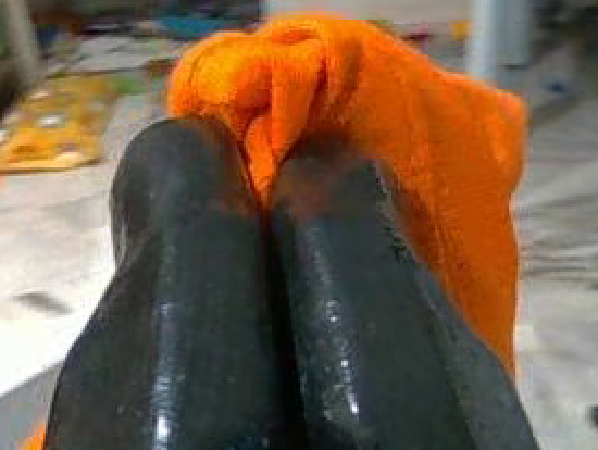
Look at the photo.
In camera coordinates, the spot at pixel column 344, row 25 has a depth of 10 cm.
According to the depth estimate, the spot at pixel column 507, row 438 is 6 cm from the camera.
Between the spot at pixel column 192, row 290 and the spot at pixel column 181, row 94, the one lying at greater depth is the spot at pixel column 181, row 94.
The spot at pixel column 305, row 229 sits 7 cm from the camera.
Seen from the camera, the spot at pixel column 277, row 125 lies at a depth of 9 cm.
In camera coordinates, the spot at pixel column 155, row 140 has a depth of 9 cm.
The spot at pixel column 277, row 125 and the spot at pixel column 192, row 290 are 3 cm apart.
